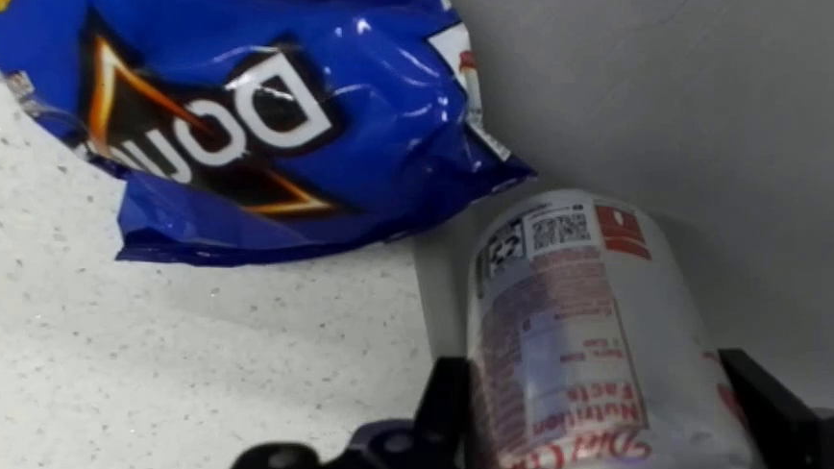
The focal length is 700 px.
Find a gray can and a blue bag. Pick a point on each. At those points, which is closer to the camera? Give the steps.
Gray can: at (586, 331), depth: about 14.2 cm
Blue bag: at (377, 100), depth: about 16.4 cm
Comparison: 14.2 < 16.4
Closer: gray can
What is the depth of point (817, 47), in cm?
20.3
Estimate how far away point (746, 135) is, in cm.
21.7
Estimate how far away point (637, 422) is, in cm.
12.5
